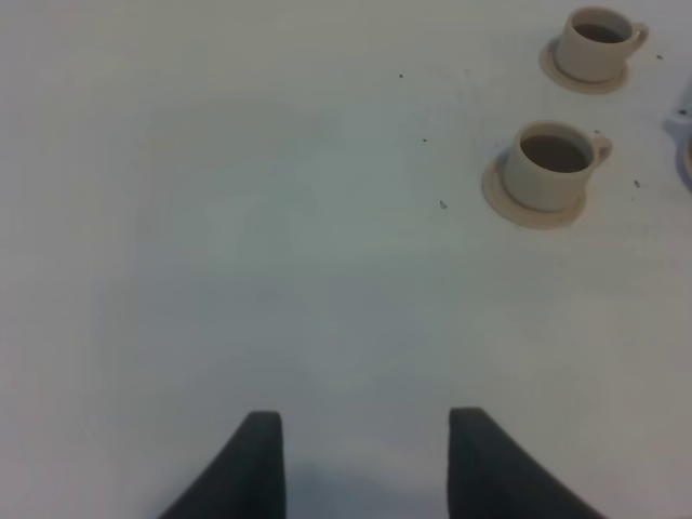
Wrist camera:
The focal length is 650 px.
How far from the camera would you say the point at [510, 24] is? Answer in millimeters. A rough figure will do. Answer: ~544mm
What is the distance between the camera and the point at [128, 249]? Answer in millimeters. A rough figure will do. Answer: ~394mm
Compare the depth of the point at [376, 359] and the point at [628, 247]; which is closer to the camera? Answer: the point at [376, 359]
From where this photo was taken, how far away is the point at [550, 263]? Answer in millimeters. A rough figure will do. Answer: ~406mm
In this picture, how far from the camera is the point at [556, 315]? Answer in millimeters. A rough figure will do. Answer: ~384mm
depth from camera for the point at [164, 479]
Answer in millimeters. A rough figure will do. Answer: ~319mm
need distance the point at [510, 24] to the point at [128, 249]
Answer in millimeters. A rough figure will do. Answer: ~357mm
